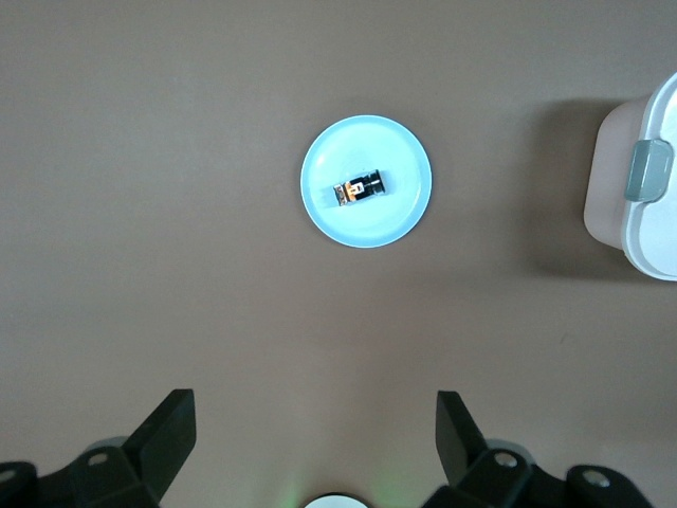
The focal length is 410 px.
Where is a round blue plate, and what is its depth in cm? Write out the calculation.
Pixel: (397, 217)
Edges: (366, 115), (366, 247)
Apparent size = 247 - 115 = 132 px
Physical size ≈ 18.5 cm
Distance from the camera = focal length · physical size / apparent size = 410 · 18.5 / 132 = 57.5 cm
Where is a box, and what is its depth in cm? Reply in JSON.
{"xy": [645, 180], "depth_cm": 43.6}
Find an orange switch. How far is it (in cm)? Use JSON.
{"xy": [360, 191], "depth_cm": 56.5}
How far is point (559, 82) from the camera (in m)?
0.563
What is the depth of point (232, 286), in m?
0.638
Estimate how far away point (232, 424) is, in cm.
68.8
